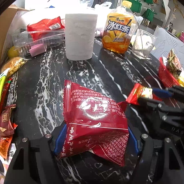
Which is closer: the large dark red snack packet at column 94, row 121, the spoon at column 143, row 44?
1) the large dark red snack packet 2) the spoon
1

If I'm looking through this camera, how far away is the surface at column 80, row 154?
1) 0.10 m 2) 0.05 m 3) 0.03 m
1

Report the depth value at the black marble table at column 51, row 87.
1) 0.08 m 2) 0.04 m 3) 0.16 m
3

